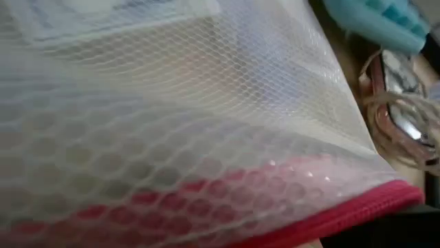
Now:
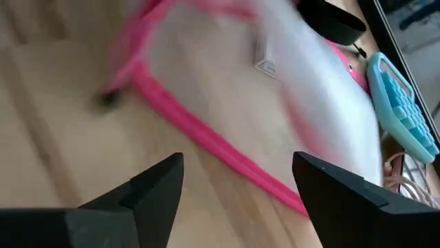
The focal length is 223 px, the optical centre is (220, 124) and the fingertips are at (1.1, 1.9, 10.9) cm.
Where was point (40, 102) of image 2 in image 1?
out of view
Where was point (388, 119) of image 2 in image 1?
[349, 11]
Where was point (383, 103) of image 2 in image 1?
out of view
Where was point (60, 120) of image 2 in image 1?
out of view
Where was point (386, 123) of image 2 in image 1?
[347, 19]
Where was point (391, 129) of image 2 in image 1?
[355, 24]
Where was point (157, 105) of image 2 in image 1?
out of view
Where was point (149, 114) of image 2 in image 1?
out of view
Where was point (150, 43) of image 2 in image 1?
out of view
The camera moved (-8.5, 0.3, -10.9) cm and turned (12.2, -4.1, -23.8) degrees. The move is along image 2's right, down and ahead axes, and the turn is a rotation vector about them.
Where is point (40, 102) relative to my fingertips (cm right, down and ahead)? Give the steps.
In image 1: out of view, so can't triangulate
Depth ~ 12.9 cm
Right of the camera = (x - centre x) * depth / focal length = (40 - 220) * 12.9 / 223 = -10.4 cm
Down from the camera = (y - centre y) * depth / focal length = (102 - 124) * 12.9 / 223 = -1.3 cm
From the fingertips = (right, down, depth) - fingertips = (-10.4, -1.3, 12.9) - (1.1, 1.9, 10.9) = (-11.5, -3.2, 2.0) cm
Between the fingers? no
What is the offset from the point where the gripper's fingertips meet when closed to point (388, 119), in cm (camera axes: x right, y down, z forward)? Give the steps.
In image 1: (349, 11)
Lens distortion: small
Corrected for the turn = (349, 11) rotated by (-12.2, 4.1, 23.8) degrees = (388, 123)
Disparity in y = 123 - 119 = 4 px, too small to triangulate
Depth ~ 26.8 cm
Right of the camera ~ 20.5 cm
Down from the camera ~ -0.6 cm
From the fingertips = (right, down, depth) - fingertips = (20.5, -0.6, 26.8) - (1.1, 1.9, 10.9) = (19.4, -2.5, 15.9) cm
Between the fingers? no
